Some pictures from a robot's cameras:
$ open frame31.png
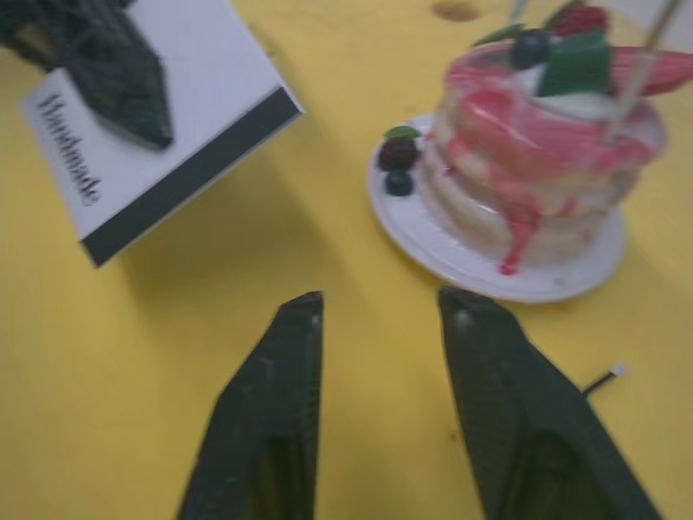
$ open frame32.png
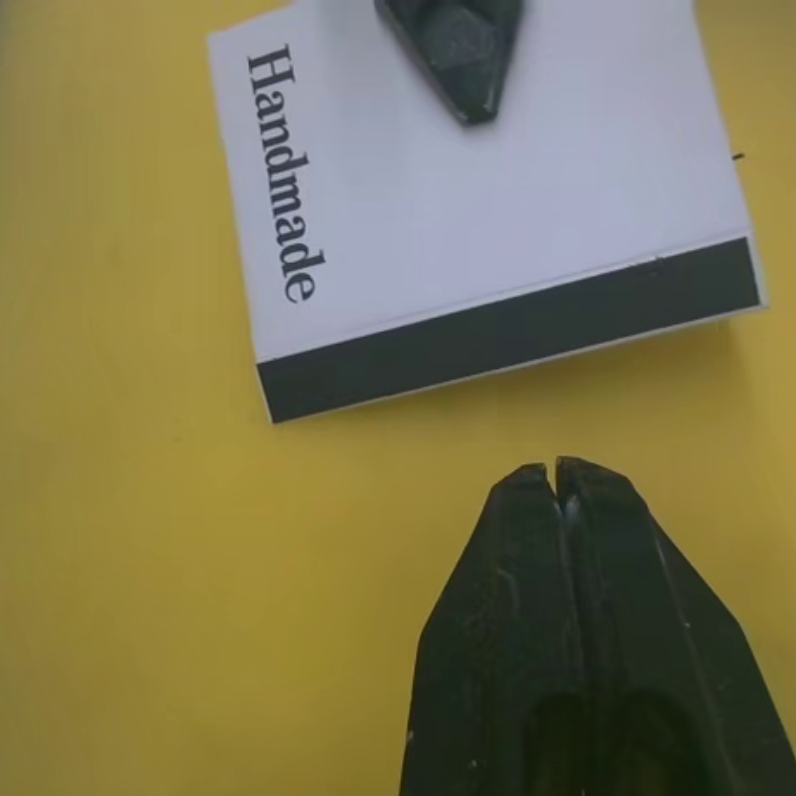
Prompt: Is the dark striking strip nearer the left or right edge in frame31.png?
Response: left

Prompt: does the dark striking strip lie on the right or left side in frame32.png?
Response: right

